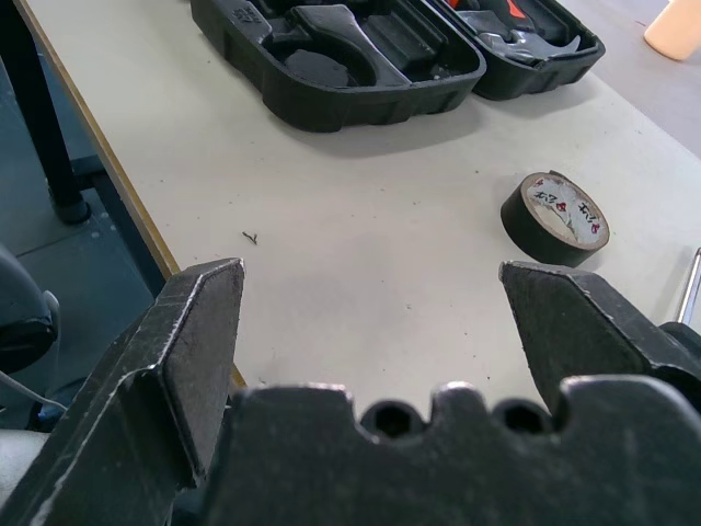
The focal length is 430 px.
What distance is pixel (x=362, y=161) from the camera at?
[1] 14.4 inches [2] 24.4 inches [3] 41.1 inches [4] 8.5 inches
[4]
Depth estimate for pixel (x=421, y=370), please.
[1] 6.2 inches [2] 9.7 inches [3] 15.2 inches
[1]
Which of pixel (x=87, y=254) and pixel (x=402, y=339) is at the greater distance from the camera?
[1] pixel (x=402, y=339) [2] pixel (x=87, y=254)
[2]
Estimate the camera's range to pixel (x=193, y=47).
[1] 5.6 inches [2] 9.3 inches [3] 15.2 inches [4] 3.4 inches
[2]
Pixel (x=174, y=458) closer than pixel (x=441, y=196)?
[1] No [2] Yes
[2]
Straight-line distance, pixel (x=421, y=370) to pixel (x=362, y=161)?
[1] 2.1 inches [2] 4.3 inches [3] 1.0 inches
[2]
